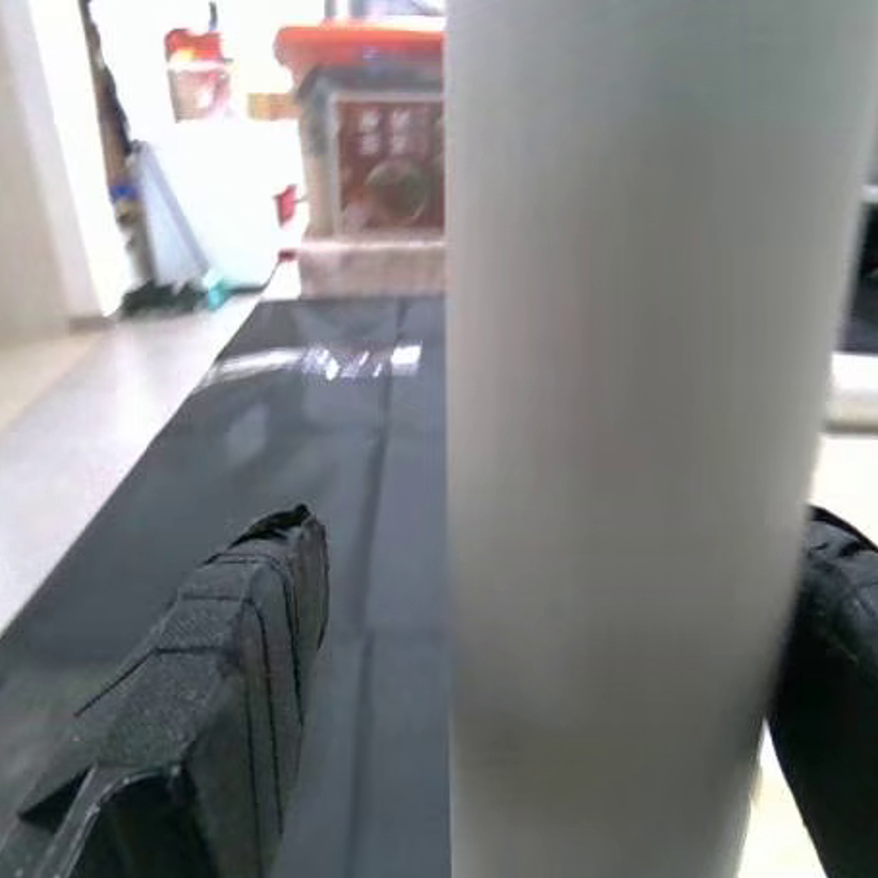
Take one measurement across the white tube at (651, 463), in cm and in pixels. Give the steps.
Actual size ≈ 3.3 cm
Edge pixels: (450, 463), (809, 463)
Size in pixels = 809 - 450 = 359 px
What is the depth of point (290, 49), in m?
1.047
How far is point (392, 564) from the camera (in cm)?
35.1
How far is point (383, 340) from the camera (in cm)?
66.1
